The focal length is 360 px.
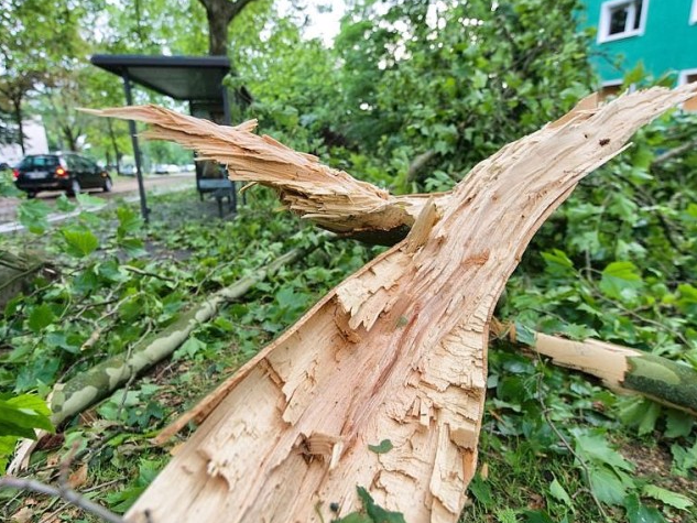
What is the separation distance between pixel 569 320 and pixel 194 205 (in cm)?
890

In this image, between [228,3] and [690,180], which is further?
[228,3]

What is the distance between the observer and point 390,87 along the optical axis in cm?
528

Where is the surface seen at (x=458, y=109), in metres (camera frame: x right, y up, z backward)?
(1.10, 1.54, -3.71)

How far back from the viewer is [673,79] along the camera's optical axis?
3.80 metres

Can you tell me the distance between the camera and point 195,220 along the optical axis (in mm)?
6725

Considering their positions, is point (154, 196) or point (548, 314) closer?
point (548, 314)

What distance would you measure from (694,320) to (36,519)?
359 centimetres

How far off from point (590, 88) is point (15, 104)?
3024 cm

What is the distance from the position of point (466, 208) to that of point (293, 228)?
255 centimetres

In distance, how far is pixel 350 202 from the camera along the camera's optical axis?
5.68 ft

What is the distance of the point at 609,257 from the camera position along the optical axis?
10.3ft

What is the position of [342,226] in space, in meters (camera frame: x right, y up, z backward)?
(-0.03, 0.18, -1.82)

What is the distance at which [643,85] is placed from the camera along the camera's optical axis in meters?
4.21

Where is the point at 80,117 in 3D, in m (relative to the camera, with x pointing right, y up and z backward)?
(-22.11, 11.92, -28.63)

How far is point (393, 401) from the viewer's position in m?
1.10

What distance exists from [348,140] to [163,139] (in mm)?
8175

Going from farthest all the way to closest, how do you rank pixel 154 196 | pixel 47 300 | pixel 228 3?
pixel 154 196, pixel 228 3, pixel 47 300

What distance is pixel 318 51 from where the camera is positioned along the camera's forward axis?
12101 mm

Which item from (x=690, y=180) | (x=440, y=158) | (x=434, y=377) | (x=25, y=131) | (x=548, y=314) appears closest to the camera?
(x=434, y=377)

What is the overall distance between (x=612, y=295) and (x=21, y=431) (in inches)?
114

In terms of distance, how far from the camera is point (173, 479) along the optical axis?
0.67 meters
